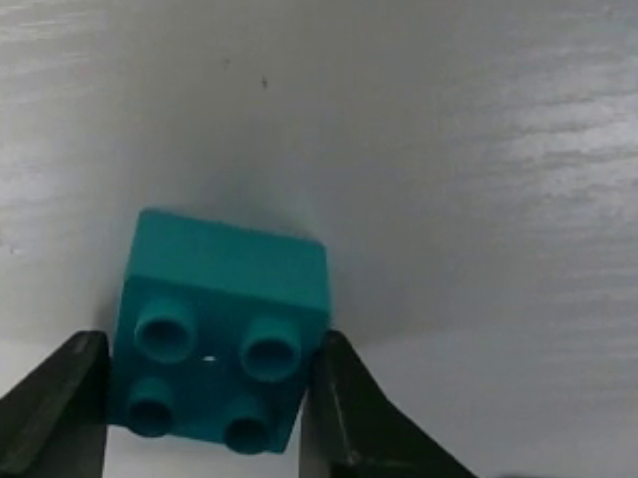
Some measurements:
I'd like to know which is nearer the camera: pixel (372, 400) or pixel (133, 167). Answer: pixel (372, 400)
how far away is pixel (602, 423) from the camera in this shot
(Unit: centimeters) Round it. Digits only. Answer: 16
10 centimeters: is pixel (617, 259) farther than that from the camera? Answer: yes
how much further back is pixel (530, 442) compared to pixel (621, 182)
(Unit: centimeters) Round it. Digits only. Answer: 3
What is the distance between pixel (617, 259) and pixel (205, 33), measured point to point in centimeters? Round it. Digits only. Answer: 8
how far away is pixel (205, 33) from the camera in this shot
(Unit: centimeters) Round it. Digits only. Answer: 12
For the log: distance between pixel (133, 167) and pixel (621, 182) in centimeters? Round it. Digits only. Answer: 8
